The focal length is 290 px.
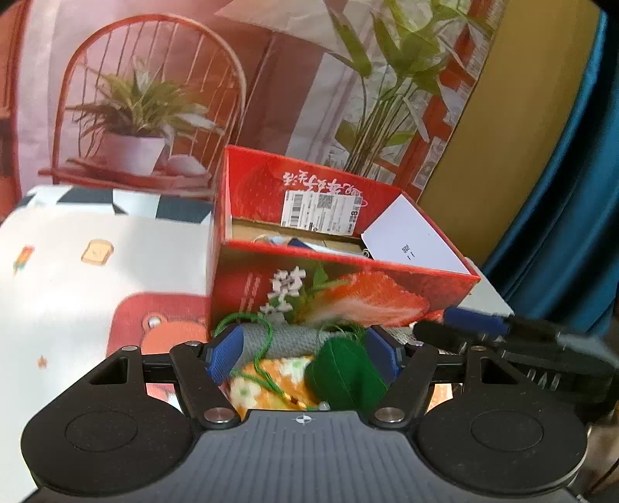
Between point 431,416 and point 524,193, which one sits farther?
point 524,193

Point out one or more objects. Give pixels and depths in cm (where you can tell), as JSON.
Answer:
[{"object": "loose green cord", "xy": [269, 331]}, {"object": "orange floral cloth", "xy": [289, 377]}, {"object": "patterned tablecloth", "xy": [96, 271], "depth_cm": 24.1}, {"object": "shipping label", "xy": [321, 211], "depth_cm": 42.7}]

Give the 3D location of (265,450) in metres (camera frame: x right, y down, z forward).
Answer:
(-0.008, 0.038, 0.048)

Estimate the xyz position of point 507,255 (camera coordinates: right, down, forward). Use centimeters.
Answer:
(57.6, -1.2, 66.7)

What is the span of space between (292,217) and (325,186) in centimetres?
6.7

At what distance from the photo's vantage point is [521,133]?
1.781ft

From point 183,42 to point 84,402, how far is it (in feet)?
1.85

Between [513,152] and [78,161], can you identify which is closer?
[78,161]

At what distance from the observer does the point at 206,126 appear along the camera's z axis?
49.0 cm

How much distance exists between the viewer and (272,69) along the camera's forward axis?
456mm

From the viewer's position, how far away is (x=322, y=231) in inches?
17.62

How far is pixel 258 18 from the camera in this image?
38.4 cm

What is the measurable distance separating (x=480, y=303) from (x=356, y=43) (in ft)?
1.87

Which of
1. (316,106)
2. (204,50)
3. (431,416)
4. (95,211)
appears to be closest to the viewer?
(431,416)

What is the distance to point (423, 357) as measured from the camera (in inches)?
3.54

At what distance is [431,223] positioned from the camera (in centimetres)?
38.1

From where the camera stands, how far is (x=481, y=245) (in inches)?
27.63

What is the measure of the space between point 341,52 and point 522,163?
1.797ft
